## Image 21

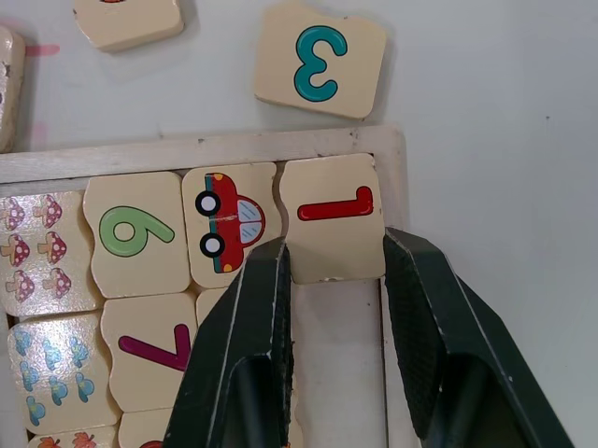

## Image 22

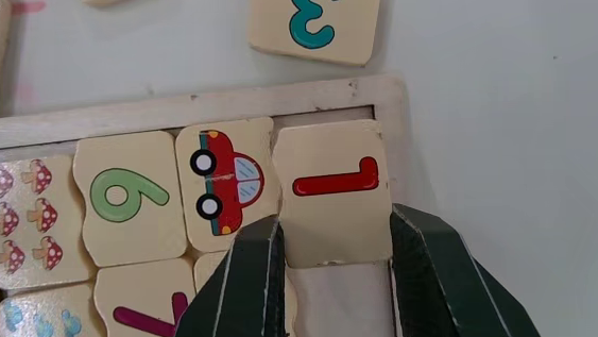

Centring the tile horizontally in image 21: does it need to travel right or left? Right.
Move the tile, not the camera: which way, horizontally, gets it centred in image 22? Right.
